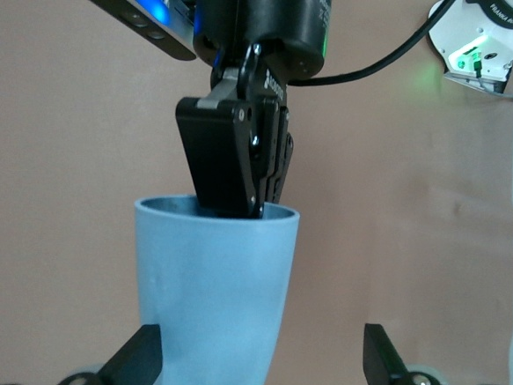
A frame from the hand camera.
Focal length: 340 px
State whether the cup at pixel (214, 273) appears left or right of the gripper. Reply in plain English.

I'm going with left.

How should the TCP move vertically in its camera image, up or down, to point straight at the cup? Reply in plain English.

Head up to aim at the cup.

